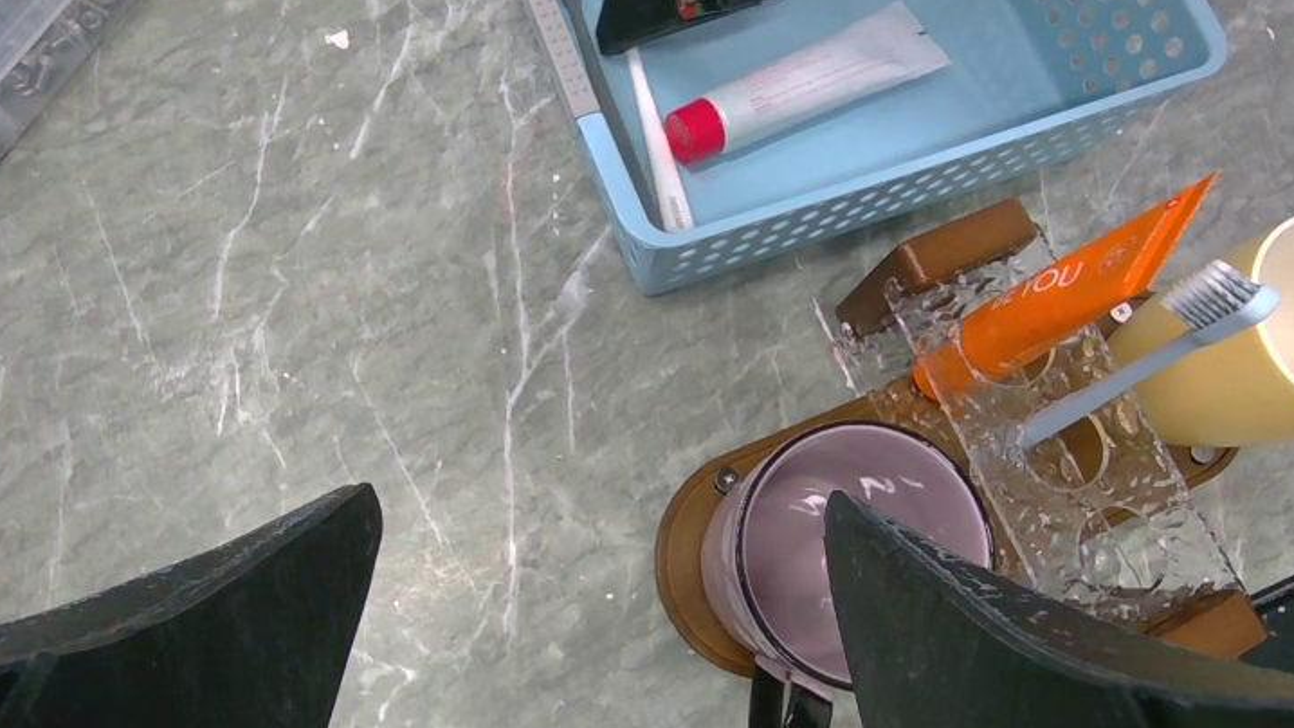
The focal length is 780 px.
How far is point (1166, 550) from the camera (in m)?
0.295
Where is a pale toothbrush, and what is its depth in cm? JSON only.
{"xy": [1219, 301], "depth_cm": 18.7}
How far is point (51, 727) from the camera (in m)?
0.066
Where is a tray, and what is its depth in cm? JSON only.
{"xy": [1075, 49], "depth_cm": 41.4}
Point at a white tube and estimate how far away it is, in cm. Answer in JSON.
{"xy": [878, 51], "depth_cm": 41.0}
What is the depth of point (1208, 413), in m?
0.309
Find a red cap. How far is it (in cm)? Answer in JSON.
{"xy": [692, 127], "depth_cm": 37.8}
